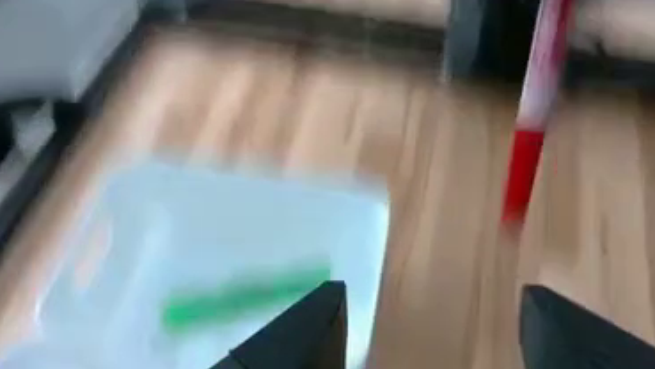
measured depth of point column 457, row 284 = 42.5 cm.
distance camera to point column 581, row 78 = 54.8 cm.
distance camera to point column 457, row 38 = 55.8 cm.
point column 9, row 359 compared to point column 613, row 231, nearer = Point column 9, row 359.
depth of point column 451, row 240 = 45.1 cm.
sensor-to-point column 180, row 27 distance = 62.6 cm.
